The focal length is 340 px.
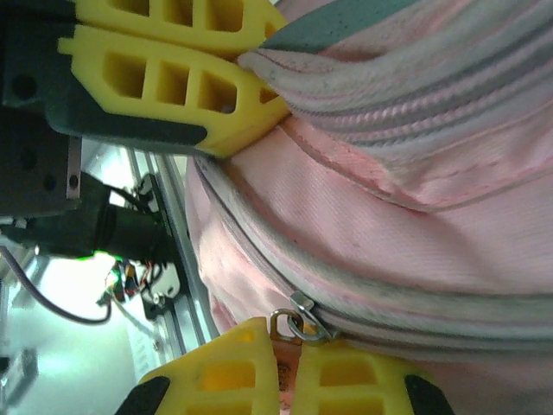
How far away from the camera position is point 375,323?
0.07 meters

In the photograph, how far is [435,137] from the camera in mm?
63

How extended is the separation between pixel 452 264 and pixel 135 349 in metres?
0.42

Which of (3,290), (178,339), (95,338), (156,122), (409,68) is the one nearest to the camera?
(409,68)

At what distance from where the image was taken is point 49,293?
1.972 feet

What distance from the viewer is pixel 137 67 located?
0.285 ft

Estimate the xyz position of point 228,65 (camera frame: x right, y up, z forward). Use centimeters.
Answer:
(-1.3, 3.9, 9.1)

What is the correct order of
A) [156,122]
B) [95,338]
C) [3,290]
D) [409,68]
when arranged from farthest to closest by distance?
[3,290], [95,338], [156,122], [409,68]

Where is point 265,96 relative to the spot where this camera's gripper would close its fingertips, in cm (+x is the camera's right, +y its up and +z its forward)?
(-0.4, 6.8, 0.3)

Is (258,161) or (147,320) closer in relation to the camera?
(258,161)

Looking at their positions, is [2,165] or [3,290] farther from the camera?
[3,290]

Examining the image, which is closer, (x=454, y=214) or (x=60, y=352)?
(x=454, y=214)

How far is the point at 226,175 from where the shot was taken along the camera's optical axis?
10.6cm

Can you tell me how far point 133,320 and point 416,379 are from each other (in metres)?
0.42

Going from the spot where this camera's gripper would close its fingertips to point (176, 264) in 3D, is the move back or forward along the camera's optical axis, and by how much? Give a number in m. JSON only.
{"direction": "forward", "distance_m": 0.290}

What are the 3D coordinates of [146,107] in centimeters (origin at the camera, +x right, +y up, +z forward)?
(-3.3, 2.6, 8.5)

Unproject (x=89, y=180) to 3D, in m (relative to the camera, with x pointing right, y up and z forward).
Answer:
(-0.190, 0.031, 0.342)

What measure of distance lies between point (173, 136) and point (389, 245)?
0.197 ft

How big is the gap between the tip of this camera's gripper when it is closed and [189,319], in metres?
0.29

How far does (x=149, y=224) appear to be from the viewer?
1.315 ft

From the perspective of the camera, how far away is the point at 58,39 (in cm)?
8.0

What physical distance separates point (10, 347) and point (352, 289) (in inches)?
32.47

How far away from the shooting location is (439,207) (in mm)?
68

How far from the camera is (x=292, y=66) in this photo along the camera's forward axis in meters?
0.08

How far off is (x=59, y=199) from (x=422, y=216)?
112 mm

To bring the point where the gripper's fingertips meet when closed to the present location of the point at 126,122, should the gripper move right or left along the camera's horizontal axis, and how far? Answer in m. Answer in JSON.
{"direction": "left", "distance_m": 0.038}

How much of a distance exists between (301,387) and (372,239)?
3.2 centimetres
